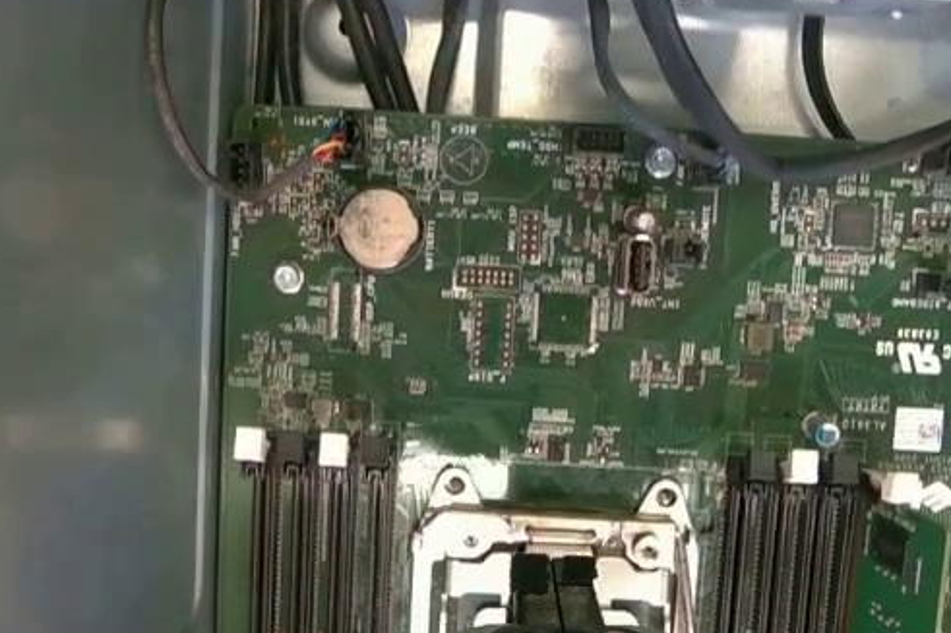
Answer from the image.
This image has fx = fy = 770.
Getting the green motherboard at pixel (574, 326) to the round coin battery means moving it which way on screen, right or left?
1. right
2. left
2
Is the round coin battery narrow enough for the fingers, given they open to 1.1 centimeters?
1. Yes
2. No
2
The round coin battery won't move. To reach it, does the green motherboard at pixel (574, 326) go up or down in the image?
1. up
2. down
1
